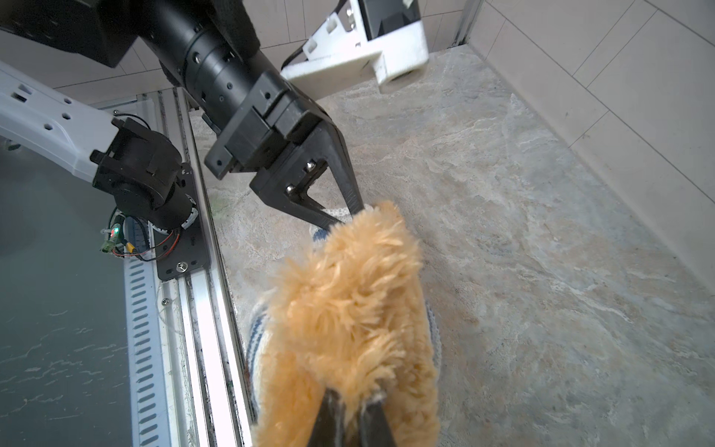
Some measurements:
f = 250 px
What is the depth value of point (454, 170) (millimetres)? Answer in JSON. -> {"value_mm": 488}
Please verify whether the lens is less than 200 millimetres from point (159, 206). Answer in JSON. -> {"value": false}
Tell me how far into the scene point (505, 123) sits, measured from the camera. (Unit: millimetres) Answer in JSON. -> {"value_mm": 548}
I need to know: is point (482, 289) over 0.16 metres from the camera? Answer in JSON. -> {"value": true}
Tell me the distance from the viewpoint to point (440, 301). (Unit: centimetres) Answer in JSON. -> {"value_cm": 38.3}
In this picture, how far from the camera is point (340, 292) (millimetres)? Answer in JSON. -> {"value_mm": 88}
